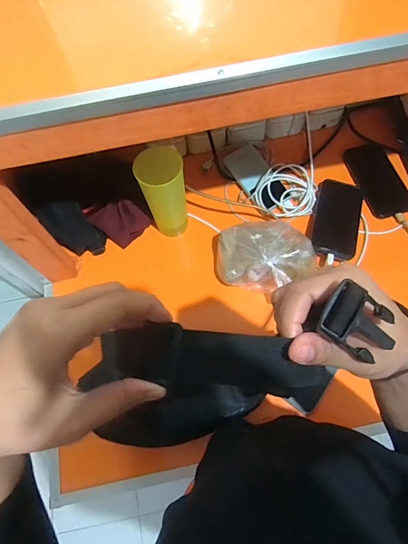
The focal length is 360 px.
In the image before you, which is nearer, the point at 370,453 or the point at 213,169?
the point at 370,453

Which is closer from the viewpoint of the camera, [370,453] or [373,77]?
[370,453]

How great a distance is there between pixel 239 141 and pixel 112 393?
0.65m

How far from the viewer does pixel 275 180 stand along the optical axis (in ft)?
2.24

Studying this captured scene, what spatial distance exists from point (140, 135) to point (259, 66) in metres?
0.14

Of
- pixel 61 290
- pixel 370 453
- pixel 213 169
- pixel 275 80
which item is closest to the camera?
pixel 370 453

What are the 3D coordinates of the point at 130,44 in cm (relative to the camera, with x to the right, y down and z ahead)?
(-15.6, -48.7, 77.4)

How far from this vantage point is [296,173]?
0.70 meters

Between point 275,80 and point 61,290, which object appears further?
point 61,290

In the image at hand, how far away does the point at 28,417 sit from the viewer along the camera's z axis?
0.595 ft

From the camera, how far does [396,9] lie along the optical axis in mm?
614

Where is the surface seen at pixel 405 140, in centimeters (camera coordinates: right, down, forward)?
(41.2, -26.7, 73.4)

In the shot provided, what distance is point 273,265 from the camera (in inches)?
22.15

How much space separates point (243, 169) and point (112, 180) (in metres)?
0.25

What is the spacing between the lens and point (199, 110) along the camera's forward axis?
0.37 m

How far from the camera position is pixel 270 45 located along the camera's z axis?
78.6 cm

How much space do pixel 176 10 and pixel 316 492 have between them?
857 millimetres

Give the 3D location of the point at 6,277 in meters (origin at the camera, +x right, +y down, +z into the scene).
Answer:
(-0.747, 0.022, 1.362)

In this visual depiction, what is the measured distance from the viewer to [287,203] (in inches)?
26.68

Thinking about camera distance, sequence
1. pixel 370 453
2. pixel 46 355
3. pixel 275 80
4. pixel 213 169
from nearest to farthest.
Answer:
pixel 46 355 < pixel 370 453 < pixel 275 80 < pixel 213 169

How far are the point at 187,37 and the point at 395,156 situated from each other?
1.665ft

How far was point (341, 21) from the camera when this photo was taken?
27.42 inches

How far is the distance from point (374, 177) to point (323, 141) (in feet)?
0.48
